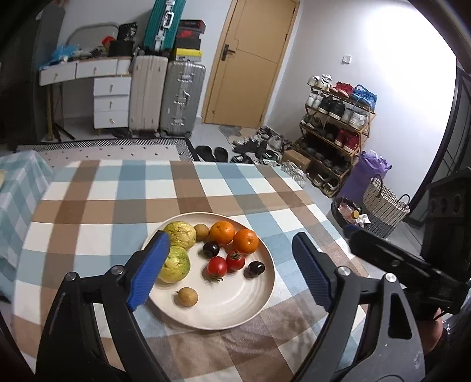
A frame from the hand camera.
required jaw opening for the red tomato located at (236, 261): 2.8 cm.
